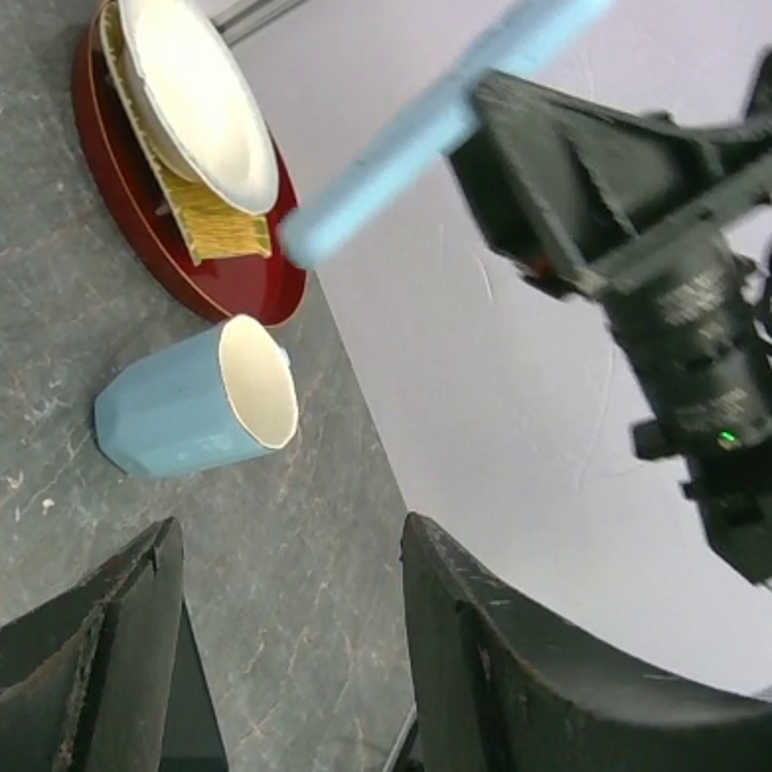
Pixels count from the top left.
Q: How far to the side of the end effector does the light-blue cup lie, in inches? Answer in a sentence.
A: Measured sideways from the fingers, the position of the light-blue cup is 2.1 in to the left.
Q: What's the camera depth reading for the light-blue cup, in inches? Answer in a sentence.
A: The scene depth at the light-blue cup is 17.0 in.
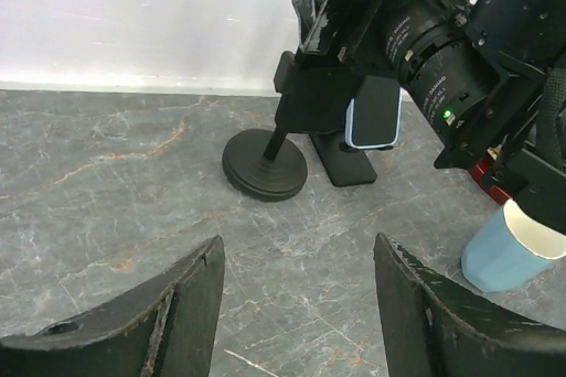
Q: How far to the side of the end effector does the black round-base phone stand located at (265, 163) lie, in inches? Answer in a sentence.
A: Measured sideways from the fingers, the position of the black round-base phone stand is 1.9 in to the left.
Q: What's the camera depth reading for the light blue cup, in inches? Answer in a sentence.
A: The scene depth at the light blue cup is 18.2 in.
